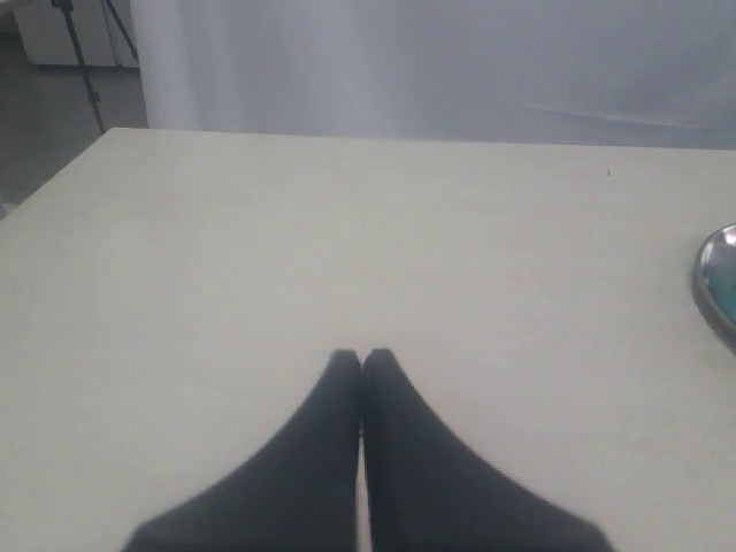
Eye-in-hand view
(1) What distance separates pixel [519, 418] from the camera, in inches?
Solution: Approximately 13.0 in
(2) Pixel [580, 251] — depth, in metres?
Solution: Approximately 0.474 m
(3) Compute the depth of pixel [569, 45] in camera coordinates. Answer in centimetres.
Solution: Approximately 89.7 cm
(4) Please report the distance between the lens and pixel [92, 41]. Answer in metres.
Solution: Approximately 3.150 m
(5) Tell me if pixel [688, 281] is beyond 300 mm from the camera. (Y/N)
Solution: Y
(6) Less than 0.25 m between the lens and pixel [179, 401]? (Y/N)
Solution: N
